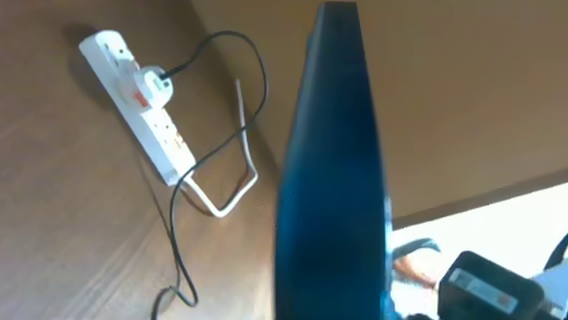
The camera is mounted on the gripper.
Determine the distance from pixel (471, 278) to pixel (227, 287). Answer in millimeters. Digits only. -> 496
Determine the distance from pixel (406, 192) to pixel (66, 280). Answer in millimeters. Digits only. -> 750
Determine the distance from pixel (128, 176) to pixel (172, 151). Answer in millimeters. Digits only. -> 75
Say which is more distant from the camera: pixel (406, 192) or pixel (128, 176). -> pixel (406, 192)
